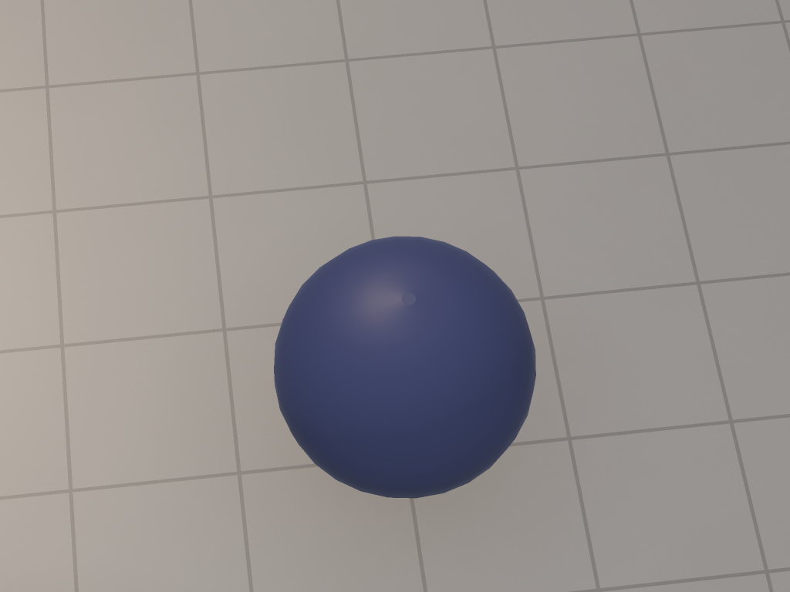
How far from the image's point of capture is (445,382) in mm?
445

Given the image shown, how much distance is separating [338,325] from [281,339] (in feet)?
0.064

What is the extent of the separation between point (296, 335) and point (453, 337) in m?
0.034

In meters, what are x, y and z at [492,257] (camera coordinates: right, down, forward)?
(0.023, -0.009, 0.521)

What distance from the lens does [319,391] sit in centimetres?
45.0

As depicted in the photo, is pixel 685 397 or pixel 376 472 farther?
pixel 685 397

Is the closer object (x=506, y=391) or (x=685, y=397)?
(x=506, y=391)

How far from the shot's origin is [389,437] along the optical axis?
0.447m

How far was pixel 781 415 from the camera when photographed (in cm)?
50.0

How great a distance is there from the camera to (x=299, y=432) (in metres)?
0.461

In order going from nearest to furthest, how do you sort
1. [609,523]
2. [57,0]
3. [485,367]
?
[485,367] < [609,523] < [57,0]

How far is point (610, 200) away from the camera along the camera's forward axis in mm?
530

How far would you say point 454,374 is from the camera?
44.5 centimetres

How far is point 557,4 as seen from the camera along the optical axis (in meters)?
0.562

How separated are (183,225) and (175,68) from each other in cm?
4.7

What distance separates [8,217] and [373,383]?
12.4cm

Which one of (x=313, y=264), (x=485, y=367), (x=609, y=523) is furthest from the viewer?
(x=313, y=264)

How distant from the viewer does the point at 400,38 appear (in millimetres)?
555

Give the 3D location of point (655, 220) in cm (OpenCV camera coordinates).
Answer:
(6.3, -1.8, 52.7)

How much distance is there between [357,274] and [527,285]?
0.074 meters

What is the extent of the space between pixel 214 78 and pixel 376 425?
0.136 m

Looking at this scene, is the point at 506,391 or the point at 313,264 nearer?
the point at 506,391

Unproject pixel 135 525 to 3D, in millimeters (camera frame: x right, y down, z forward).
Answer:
(-57, 51, 482)
